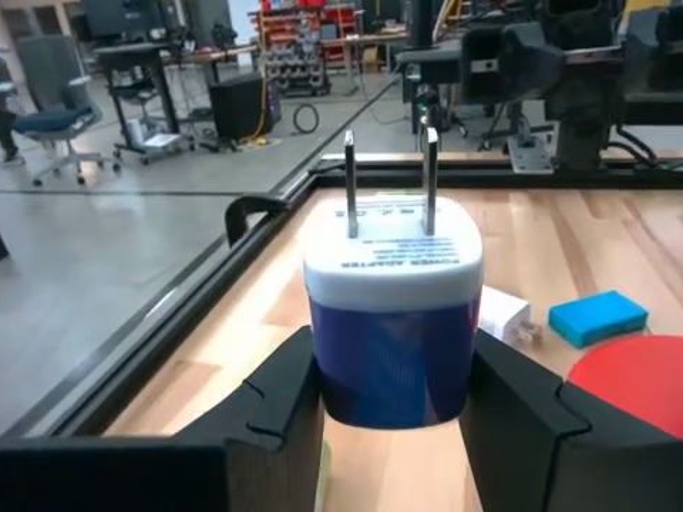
Estimate the camera's range to the blue-and-white power adapter near 392,320.
A: 10.5 centimetres B: 7.3 centimetres C: 5.1 centimetres D: 15.0 centimetres
B

Estimate the camera's range to the spot at pixel 269,87.
A: 221.3 centimetres B: 452.7 centimetres
B

Estimate the camera's range to the spot at pixel 121,388.
A: 67.6 centimetres B: 32.2 centimetres C: 46.7 centimetres
B

Estimate the camera's range to the spot at pixel 615,322.
A: 68.4 centimetres B: 32.7 centimetres
B

Estimate the camera's range to the spot at pixel 633,386.
A: 5.7 centimetres B: 25.5 centimetres C: 12.1 centimetres
B

Estimate the camera's range to the spot at pixel 310,394.
A: 16.8 centimetres B: 7.6 centimetres
B

Please compare the spot at pixel 682,158 and the spot at pixel 382,68 and say which is nearer to the camera.
A: the spot at pixel 382,68 B: the spot at pixel 682,158
B

